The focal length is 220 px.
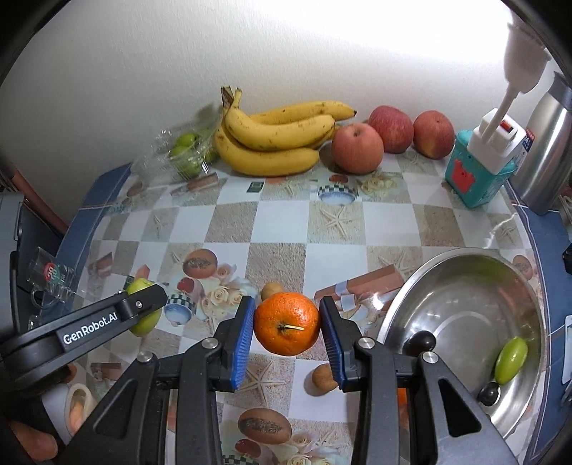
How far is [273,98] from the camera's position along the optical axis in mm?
329

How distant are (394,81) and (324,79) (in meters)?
0.125

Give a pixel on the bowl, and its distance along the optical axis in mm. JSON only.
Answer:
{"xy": [462, 334], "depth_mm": 160}

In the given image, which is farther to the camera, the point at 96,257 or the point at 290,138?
the point at 96,257

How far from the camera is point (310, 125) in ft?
0.853

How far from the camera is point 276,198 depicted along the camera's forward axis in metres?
0.285

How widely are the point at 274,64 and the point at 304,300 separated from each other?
37.5cm

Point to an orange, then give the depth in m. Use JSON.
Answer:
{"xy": [287, 324], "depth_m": 0.104}

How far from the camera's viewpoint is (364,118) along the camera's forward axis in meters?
0.330

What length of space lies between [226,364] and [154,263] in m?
0.271

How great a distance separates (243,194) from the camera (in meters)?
0.302

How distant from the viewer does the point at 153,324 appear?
0.151m

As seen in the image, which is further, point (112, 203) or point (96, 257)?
point (112, 203)

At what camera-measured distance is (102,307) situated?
7.3cm

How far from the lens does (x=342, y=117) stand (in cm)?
27.9

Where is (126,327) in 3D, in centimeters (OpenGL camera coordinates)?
(-7.9, -4.1, -8.3)

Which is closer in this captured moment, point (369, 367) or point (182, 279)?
point (369, 367)

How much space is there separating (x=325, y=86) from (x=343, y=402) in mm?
439

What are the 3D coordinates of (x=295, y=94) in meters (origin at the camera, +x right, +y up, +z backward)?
(0.018, 0.266, -0.318)
